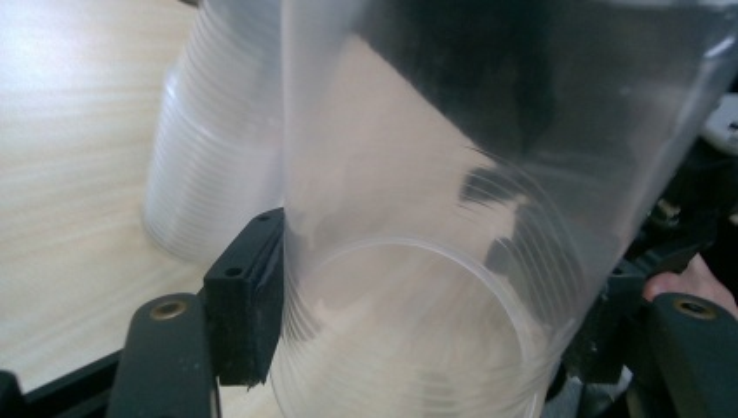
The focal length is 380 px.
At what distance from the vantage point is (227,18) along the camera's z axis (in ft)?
0.450

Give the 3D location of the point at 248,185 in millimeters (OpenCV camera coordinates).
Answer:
(-58, -11, 179)

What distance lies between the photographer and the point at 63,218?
0.636ft

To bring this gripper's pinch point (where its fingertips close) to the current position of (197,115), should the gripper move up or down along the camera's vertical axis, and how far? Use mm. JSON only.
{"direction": "up", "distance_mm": 47}

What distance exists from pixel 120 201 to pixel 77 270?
49mm

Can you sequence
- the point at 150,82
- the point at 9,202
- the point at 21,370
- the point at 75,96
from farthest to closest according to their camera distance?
the point at 150,82 → the point at 75,96 → the point at 9,202 → the point at 21,370

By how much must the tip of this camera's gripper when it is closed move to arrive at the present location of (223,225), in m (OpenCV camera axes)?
(-0.085, 0.001, 0.083)

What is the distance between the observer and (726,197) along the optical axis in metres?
0.196

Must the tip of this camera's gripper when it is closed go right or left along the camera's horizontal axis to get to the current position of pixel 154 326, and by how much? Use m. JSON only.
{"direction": "left", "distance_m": 0.045}

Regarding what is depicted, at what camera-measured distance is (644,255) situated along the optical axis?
193 mm

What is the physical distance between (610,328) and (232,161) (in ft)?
0.495

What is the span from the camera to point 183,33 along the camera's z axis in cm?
35.3

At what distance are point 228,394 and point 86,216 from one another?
121mm

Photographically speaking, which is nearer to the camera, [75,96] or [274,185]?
[274,185]

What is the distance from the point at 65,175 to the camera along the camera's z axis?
209 millimetres

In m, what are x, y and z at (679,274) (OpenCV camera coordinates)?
(0.168, 0.035, 0.202)

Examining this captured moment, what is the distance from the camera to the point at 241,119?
6.10 inches

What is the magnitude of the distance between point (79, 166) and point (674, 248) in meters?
0.329

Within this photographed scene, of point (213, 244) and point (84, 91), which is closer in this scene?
point (213, 244)

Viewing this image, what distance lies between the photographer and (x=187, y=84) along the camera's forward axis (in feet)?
0.504

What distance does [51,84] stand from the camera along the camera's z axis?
0.795 feet

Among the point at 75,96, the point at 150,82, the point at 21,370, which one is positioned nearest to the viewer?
the point at 21,370

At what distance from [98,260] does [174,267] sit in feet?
0.116

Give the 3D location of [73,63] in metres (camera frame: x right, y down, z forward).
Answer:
(-0.207, -0.102, 0.263)

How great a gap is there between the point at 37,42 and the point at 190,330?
31.1 centimetres

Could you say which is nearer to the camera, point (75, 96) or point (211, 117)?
point (211, 117)

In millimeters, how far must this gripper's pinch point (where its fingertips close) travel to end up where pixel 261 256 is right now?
48
